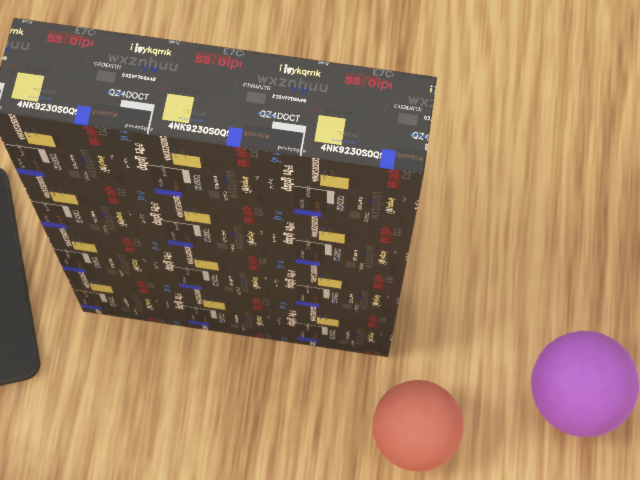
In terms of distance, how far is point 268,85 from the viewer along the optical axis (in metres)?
0.648

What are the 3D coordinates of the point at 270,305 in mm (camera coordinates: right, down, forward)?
(-30, 40, 844)

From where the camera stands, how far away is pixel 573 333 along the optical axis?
0.863 metres

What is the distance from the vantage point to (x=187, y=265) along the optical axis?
79.9 cm

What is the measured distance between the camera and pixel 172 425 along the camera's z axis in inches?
35.00

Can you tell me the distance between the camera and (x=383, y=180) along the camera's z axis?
0.646 meters

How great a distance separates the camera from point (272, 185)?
2.204 feet

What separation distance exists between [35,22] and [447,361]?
379 millimetres

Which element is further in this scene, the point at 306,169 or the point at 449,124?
the point at 449,124

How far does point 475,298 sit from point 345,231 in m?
0.233

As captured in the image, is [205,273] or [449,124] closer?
[205,273]

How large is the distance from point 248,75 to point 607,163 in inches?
15.33

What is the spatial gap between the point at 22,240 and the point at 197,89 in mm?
330

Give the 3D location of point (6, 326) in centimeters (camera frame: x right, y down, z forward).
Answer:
(-20.5, 5.7, 90.4)

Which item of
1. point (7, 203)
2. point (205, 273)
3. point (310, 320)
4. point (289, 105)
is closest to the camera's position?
point (289, 105)

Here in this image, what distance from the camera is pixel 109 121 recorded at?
64.0cm

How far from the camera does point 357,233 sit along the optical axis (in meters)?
0.713

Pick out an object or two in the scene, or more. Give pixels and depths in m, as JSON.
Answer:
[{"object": "ball", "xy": [585, 384], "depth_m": 0.835}]
